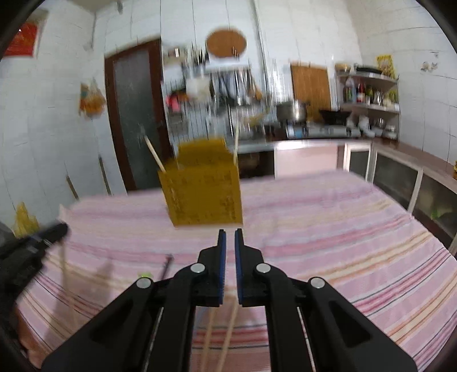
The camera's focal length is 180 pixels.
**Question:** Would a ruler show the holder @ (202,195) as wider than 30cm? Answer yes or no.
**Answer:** no

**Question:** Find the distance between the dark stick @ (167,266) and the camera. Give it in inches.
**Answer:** around 10.3in

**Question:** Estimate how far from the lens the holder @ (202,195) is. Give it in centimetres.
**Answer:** around 32.9cm

